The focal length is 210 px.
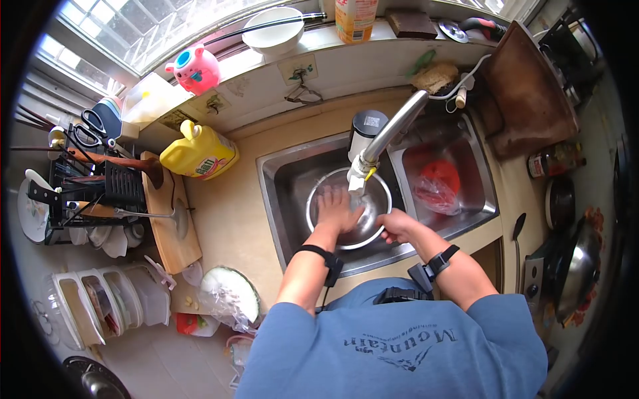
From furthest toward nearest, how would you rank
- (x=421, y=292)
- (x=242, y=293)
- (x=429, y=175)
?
(x=429, y=175) → (x=242, y=293) → (x=421, y=292)

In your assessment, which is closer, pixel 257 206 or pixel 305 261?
pixel 305 261

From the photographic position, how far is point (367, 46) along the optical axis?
34.6 centimetres

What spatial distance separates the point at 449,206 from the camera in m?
0.612

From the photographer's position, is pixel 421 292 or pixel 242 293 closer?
pixel 421 292

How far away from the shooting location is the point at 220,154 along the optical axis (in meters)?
0.490

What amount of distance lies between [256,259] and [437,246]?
47.1 cm

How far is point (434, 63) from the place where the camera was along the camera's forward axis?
38.8 cm

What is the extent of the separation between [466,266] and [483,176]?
41.9 cm

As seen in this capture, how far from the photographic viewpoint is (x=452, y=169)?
2.017 ft

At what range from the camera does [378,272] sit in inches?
19.86

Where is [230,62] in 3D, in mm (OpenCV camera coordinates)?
(-185, -257, 340)

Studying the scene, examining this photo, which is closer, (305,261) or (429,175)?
(305,261)

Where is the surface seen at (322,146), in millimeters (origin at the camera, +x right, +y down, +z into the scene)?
(8, -117, 592)

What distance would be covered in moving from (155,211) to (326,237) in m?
0.420

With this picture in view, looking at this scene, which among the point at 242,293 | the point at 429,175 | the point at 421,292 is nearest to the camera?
the point at 421,292

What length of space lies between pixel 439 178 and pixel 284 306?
0.621 meters

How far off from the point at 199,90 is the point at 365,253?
0.609m

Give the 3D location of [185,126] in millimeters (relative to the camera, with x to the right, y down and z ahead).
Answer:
(-280, -124, 347)

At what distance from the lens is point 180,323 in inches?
24.14

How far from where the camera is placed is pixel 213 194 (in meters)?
0.583

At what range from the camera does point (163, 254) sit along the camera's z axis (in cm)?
35.7

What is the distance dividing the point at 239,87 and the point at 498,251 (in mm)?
974
